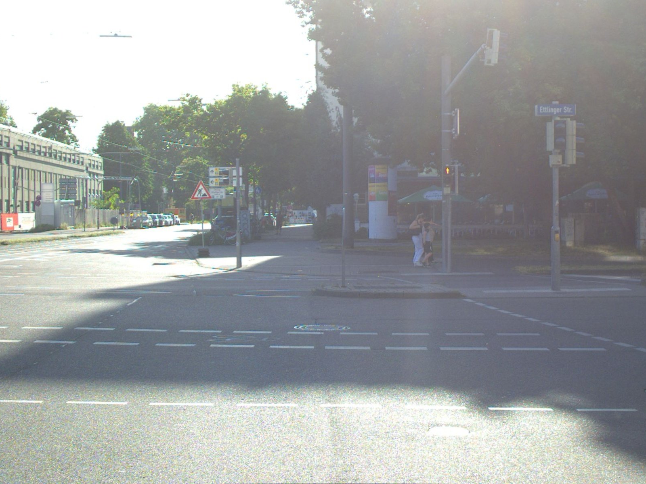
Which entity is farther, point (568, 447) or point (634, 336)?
point (634, 336)

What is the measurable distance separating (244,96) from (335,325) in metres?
60.8

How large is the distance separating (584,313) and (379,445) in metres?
12.2

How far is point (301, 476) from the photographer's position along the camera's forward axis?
8.46 metres

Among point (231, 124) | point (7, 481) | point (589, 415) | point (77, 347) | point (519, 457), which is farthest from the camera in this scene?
point (231, 124)

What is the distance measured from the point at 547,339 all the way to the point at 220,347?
168 inches

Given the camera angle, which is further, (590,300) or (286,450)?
(590,300)

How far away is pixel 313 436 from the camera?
392 inches

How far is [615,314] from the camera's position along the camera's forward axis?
21.2 m

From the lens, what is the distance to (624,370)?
14486 millimetres

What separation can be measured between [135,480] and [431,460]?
6.80ft

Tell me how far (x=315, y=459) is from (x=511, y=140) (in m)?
36.8

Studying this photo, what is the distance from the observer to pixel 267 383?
12974mm

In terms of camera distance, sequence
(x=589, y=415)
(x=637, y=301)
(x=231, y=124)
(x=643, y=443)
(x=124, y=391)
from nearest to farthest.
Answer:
(x=643, y=443) → (x=589, y=415) → (x=124, y=391) → (x=637, y=301) → (x=231, y=124)

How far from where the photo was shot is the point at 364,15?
5007cm

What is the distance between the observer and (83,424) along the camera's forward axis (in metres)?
10.4

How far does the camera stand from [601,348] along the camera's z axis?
16628 millimetres

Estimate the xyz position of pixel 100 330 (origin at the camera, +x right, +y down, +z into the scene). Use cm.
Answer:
(-289, 114, 1799)

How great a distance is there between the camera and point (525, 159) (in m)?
47.5

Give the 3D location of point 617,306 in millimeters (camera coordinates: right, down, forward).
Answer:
(4828, 1045, 22608)

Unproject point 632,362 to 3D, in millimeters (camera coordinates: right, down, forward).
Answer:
(3415, 1320, 15241)

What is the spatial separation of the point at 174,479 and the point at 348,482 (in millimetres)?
1038

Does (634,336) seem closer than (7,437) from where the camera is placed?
No
